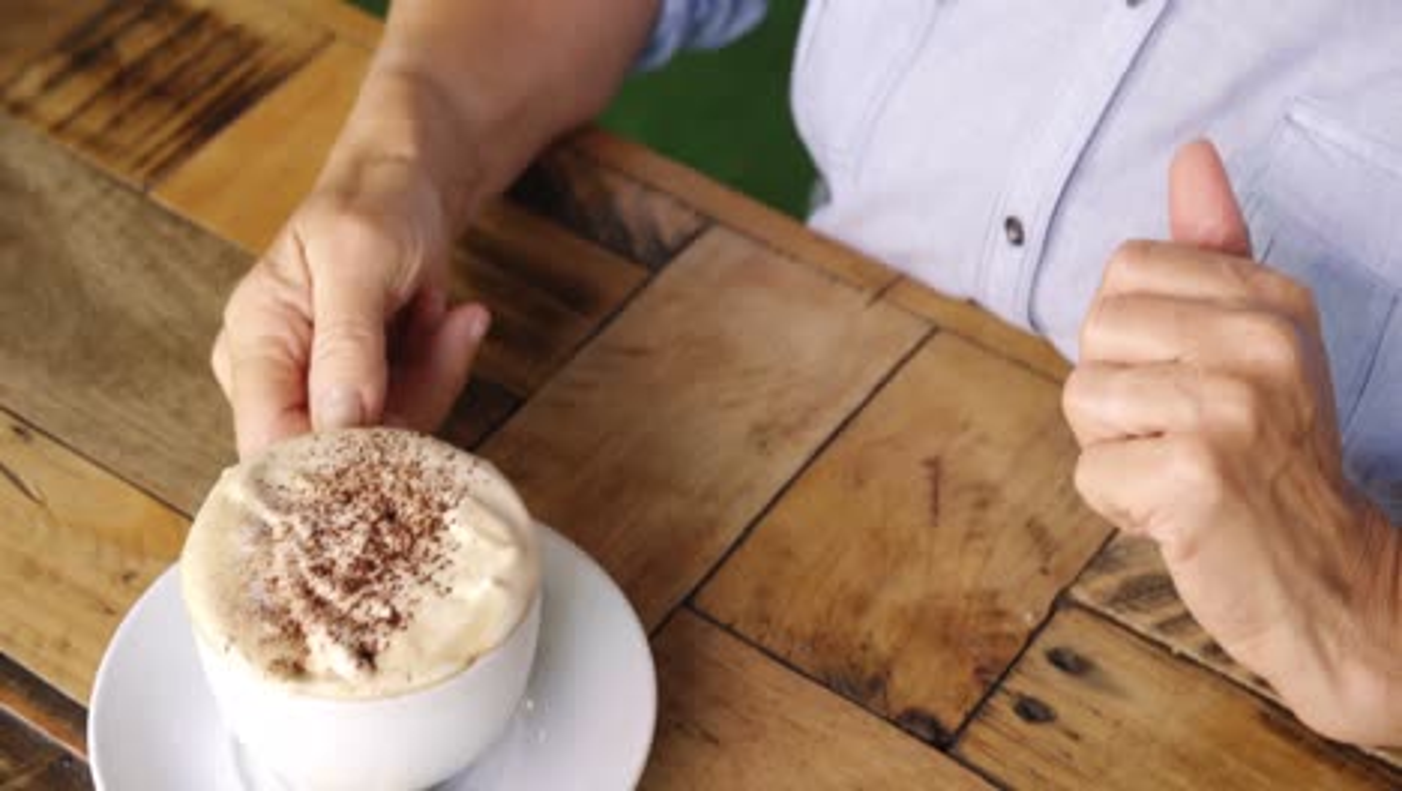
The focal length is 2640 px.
I want to know how far the creamy coffee foam is from the camera. No need to be exact.

roughly 28 in

What's the z-distance of the point at column 690, row 606 from the camera? No need to be exact.

roughly 31 in

Estimate depth: the point at column 1145, row 82. No need to be exact.

roughly 34 in

Checking: how far is the point at column 4, row 325 from my camera right now? No need to be exact.

roughly 34 in

what depth is the point at column 307, row 289 at
No need to be exact.

roughly 33 in

How much is the distance from the creamy coffee foam at pixel column 360, row 561 to the point at column 1145, row 82? No need to be exact.

roughly 12 in

